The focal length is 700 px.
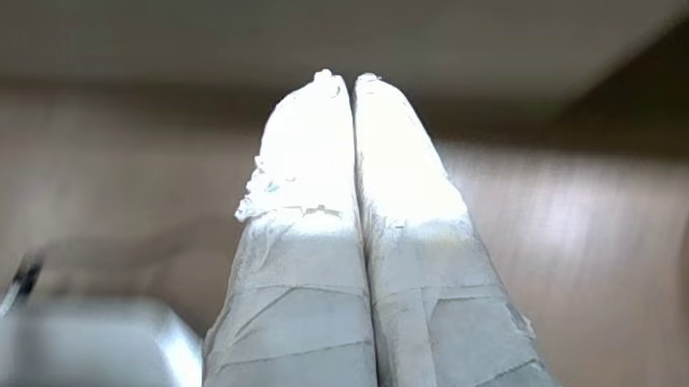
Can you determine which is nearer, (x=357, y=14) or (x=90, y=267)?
(x=357, y=14)

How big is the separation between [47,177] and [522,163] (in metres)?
0.686

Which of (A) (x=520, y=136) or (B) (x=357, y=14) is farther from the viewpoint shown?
(A) (x=520, y=136)

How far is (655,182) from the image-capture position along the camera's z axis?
97.1 cm

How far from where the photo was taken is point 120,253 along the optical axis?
986 millimetres

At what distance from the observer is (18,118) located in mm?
1011

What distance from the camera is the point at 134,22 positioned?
2.003 feet

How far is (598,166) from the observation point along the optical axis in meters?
0.975

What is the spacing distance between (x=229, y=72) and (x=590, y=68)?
0.383 metres

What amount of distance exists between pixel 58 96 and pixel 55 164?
10.4cm

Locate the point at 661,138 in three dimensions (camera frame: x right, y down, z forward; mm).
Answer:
(431, -77, 977)

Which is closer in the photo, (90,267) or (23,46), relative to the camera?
(23,46)

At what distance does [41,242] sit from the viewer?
38.98 inches

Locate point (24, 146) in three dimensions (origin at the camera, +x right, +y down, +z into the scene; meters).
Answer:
(-0.482, -0.071, 1.006)

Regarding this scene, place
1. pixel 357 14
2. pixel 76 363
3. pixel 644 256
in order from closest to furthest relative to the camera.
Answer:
pixel 357 14, pixel 76 363, pixel 644 256

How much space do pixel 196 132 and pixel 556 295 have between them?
0.548 meters

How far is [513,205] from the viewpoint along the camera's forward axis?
0.973 m

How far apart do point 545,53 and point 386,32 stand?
157mm

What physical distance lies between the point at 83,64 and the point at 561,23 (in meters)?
0.516

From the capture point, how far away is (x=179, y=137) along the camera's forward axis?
1.001 m

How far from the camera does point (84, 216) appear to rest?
993 mm

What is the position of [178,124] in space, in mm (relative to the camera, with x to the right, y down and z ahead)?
(-245, -102, 1003)

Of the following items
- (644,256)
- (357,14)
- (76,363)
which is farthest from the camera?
(644,256)
